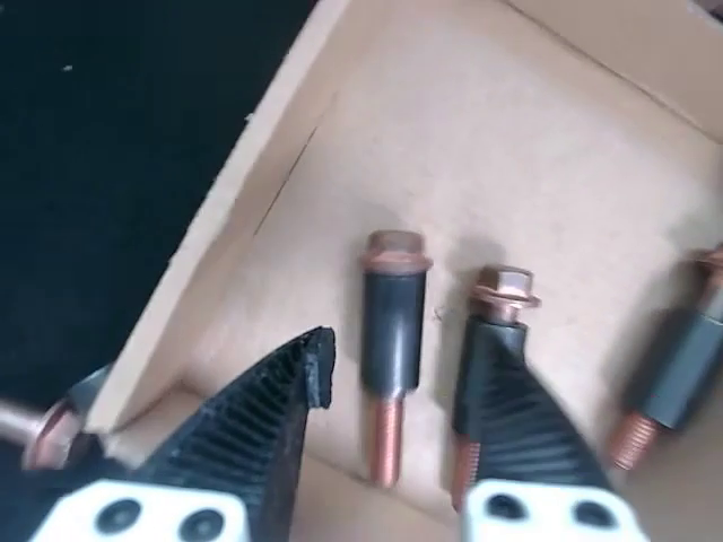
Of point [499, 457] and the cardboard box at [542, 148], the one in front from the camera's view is point [499, 457].
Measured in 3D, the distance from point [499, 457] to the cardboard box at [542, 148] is 9.8 cm.
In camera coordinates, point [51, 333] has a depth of 15.5 cm.
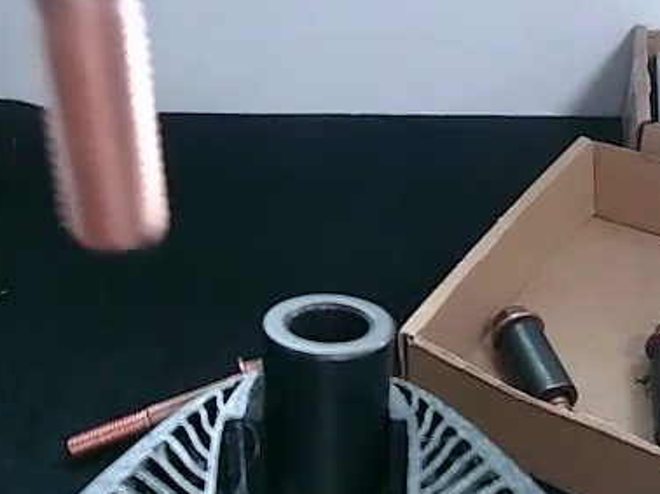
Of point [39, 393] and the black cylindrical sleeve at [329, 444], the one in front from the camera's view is the black cylindrical sleeve at [329, 444].
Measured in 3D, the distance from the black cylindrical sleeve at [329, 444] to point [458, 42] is 36.7 cm.
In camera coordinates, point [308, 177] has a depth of 44.0 cm.
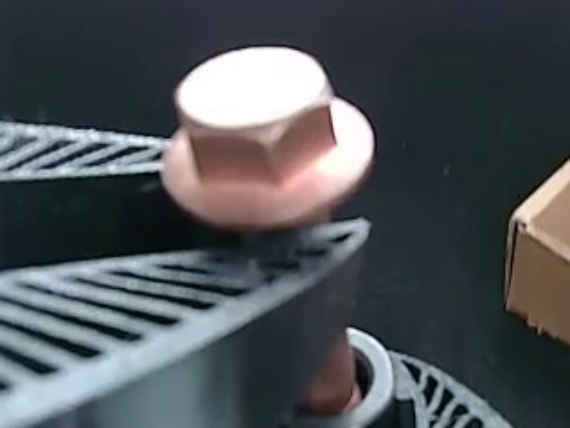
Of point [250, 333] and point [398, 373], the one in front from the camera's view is point [250, 333].
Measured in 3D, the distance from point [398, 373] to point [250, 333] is 4.7 cm.
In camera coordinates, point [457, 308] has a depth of 29.6 cm.
